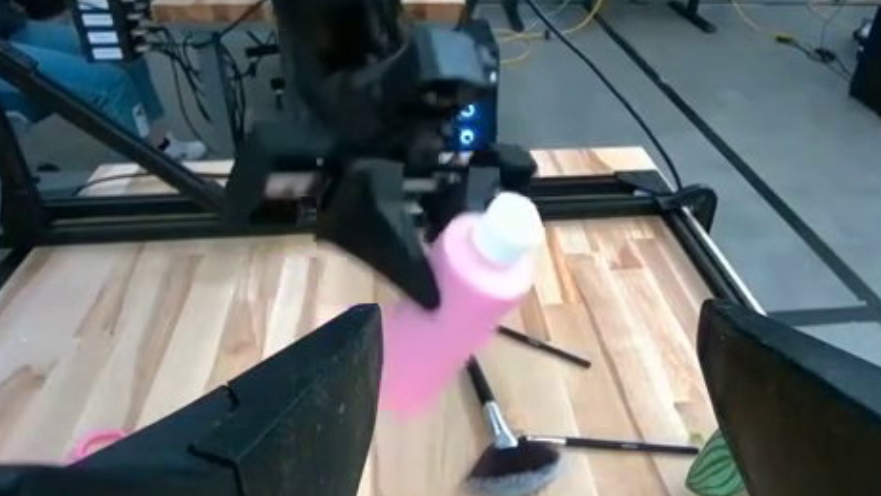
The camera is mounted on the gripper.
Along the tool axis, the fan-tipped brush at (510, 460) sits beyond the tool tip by 27.8 cm.
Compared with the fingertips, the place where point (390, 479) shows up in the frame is lower.
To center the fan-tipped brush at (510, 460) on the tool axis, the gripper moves 0.1 cm left and 26.7 cm down.
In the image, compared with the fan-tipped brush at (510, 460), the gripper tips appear higher.
